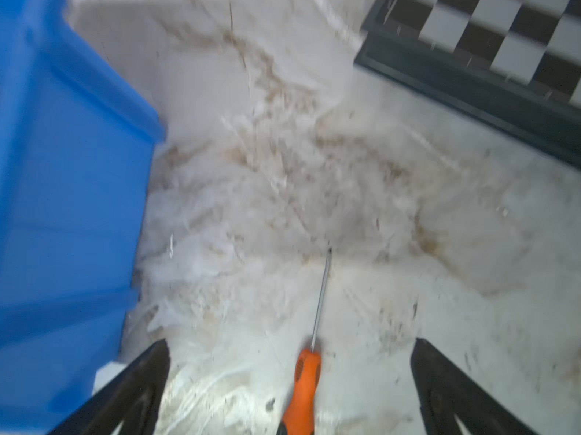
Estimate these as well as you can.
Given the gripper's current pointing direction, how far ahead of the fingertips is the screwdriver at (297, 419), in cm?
I'd say 3.1 centimetres.
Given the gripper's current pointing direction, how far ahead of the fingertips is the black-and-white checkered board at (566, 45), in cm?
I'd say 13.8 centimetres.
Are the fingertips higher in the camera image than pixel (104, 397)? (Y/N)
Y.
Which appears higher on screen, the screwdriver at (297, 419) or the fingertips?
The fingertips are higher in the camera image.
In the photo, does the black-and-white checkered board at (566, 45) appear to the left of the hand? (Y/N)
N
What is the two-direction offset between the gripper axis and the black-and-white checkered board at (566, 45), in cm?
It's 19.3 centimetres right and 10.8 centimetres up in the gripper's frame.
